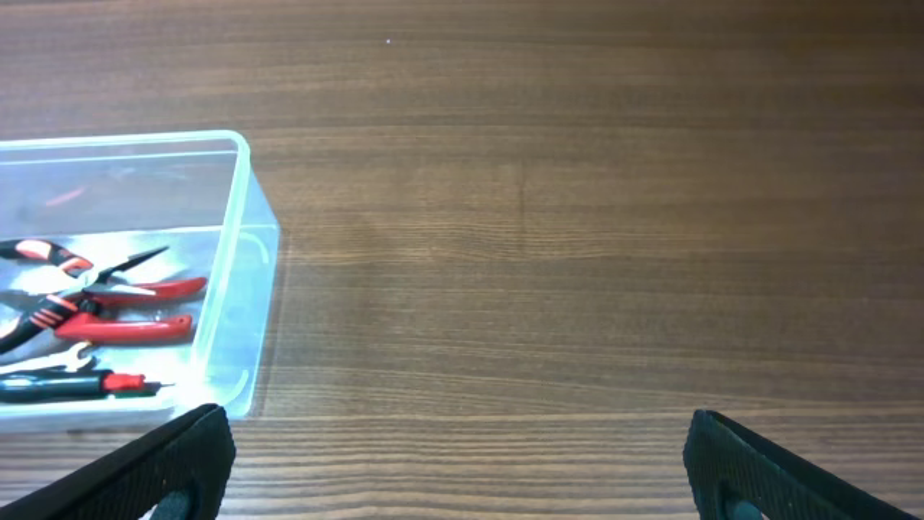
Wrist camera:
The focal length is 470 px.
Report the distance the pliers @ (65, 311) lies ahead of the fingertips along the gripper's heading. ~0.213 metres
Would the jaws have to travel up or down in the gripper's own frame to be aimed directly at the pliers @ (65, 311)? down
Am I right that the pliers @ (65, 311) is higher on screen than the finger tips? yes
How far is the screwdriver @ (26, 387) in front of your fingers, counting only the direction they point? ~0.165 metres
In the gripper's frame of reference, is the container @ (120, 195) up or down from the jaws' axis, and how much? 0.034 metres down
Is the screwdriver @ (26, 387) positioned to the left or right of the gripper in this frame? left
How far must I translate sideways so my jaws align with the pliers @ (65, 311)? 0.283 metres left
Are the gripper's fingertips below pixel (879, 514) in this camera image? no
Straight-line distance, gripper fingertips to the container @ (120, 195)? ~0.383 metres
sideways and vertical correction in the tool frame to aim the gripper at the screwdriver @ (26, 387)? 0.281 metres left; 0.130 metres down
